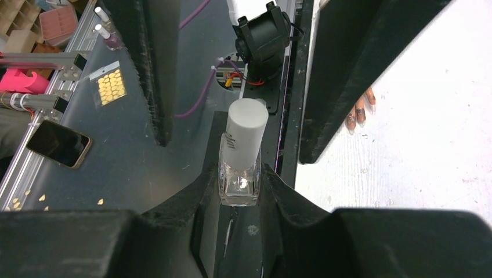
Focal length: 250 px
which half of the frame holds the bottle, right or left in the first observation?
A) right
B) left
B
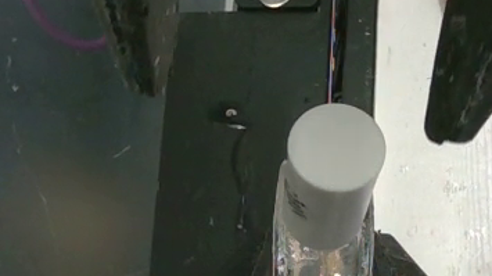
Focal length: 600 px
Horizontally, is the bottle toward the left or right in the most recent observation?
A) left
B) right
B
